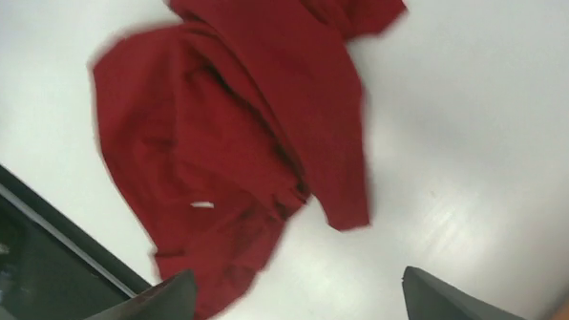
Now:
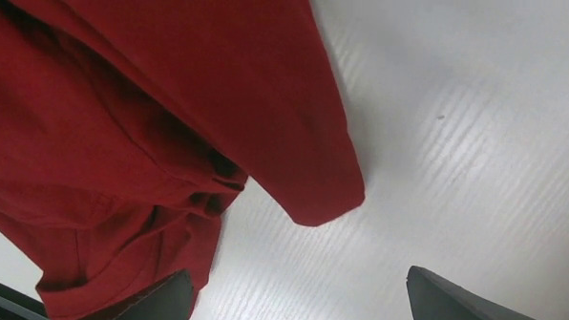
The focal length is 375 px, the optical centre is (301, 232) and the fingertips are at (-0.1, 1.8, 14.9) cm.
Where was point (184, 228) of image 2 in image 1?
[263, 226]
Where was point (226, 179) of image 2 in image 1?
[299, 193]
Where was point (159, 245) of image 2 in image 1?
[241, 236]
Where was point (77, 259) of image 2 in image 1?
[183, 237]
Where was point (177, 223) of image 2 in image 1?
[258, 222]
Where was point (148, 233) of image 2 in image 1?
[239, 224]
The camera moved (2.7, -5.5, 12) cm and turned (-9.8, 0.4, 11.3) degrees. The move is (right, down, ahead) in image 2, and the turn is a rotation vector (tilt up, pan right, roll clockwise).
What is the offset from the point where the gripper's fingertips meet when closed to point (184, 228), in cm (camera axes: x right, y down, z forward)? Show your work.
In image 1: (263, 226)
Lens distortion: small
Without the rotation = (263, 226) rotated by (9.8, -0.4, -11.3) degrees = (253, 169)
Disparity in x = 253 - 184 = 69 px
Pixels from centre = 253 - 301 = -48 px
Depth = (focal length * move right - pixels from centre * move ahead) / disparity = (375 * 2.7 - (-48) * 12) / 69 = (1012.5 - (-576)) / 69 = 1588.5 / 69 = 23.0 cm
Right of the camera = (x - centre x) * depth / focal length = (184 - 301) * 23.0 / 375 = -7.2 cm
Down from the camera = (y - centre y) * depth / focal length = (228 - 232) * 23.0 / 375 = -0.2 cm
Offset = (right, down, depth) - fingertips = (-7.2, -0.2, 23.0) - (-0.1, 1.8, 14.9) = (-7.1, -2.0, 8.1) cm
Between the fingers? no
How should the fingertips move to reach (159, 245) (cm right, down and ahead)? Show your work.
In image 1: (241, 236)
Lens distortion: small
Without the rotation = (241, 236) rotated by (9.8, -0.4, -11.3) degrees = (233, 184)
Disparity in x = 233 - 159 = 74 px
Pixels from centre = 233 - 301 = -68 px
Depth = (focal length * move right - pixels from centre * move ahead) / disparity = (375 * 2.7 - (-68) * 12) / 74 = (1012.5 - (-816)) / 74 = 1828.5 / 74 = 24.7 cm
Right of the camera = (x - centre x) * depth / focal length = (159 - 301) * 24.7 / 375 = -9.4 cm
Down from the camera = (y - centre y) * depth / focal length = (245 - 232) * 24.7 / 375 = 0.9 cm
Offset = (right, down, depth) - fingertips = (-9.4, 0.9, 24.7) - (-0.1, 1.8, 14.9) = (-9.3, -0.9, 9.8) cm
Between the fingers? no
